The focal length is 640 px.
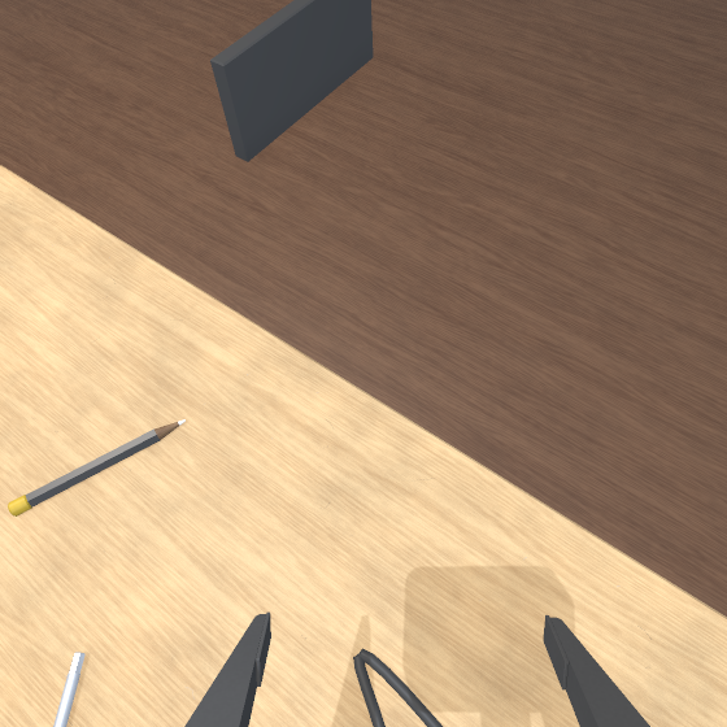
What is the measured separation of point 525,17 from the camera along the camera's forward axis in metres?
1.99

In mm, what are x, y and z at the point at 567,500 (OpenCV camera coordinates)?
(368, 246, 1146)

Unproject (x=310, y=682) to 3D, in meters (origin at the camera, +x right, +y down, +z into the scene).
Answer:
(-0.028, 0.168, 0.336)

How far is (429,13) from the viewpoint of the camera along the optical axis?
2.03 meters

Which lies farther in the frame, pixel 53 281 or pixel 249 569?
pixel 53 281

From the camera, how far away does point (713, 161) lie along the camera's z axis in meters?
1.60

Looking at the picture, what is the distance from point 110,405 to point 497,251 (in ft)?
3.88

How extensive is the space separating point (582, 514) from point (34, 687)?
38.39 inches

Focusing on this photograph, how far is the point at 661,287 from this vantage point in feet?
4.57

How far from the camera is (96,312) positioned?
47.9 centimetres

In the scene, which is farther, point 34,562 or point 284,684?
point 34,562

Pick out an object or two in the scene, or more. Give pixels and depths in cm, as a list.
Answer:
- pencil (90,469): 39.9 cm

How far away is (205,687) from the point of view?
13.28 inches

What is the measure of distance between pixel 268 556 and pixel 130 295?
9.22 inches

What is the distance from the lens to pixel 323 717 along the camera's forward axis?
0.33 m

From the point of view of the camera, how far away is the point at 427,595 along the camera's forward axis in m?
0.36

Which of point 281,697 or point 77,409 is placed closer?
point 281,697

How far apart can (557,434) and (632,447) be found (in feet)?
0.45
